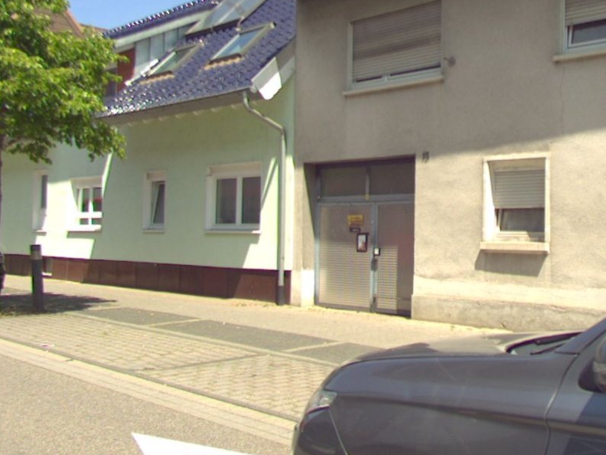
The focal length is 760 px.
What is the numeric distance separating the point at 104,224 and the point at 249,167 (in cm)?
618

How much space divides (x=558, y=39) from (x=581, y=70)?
25.1 inches

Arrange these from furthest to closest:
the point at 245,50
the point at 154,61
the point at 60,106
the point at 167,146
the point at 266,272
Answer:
the point at 154,61
the point at 167,146
the point at 245,50
the point at 266,272
the point at 60,106

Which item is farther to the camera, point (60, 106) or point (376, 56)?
point (60, 106)

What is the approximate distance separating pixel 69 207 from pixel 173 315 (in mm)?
9629

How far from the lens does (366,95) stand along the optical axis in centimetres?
1365

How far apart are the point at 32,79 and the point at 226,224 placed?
5564mm

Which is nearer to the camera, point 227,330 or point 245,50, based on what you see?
point 227,330

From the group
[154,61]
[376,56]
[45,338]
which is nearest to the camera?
[45,338]

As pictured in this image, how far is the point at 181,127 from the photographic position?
18.2 metres

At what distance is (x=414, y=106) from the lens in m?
12.8

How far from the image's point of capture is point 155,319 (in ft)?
44.4

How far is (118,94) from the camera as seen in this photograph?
66.5 ft

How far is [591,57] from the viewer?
33.6 ft

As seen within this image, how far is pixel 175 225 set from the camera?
18.3 meters

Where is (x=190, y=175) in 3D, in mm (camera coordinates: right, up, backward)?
(-2487, 1163, -17878)

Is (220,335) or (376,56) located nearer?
(220,335)

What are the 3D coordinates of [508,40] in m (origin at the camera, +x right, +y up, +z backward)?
(3.14, 2.79, -11.31)

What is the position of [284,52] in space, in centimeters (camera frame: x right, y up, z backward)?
(-34, 338, -1530)

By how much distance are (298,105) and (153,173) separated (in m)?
5.46

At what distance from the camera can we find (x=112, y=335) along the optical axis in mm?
11455

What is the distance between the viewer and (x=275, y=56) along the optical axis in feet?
50.0

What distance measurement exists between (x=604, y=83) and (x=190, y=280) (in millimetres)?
10675
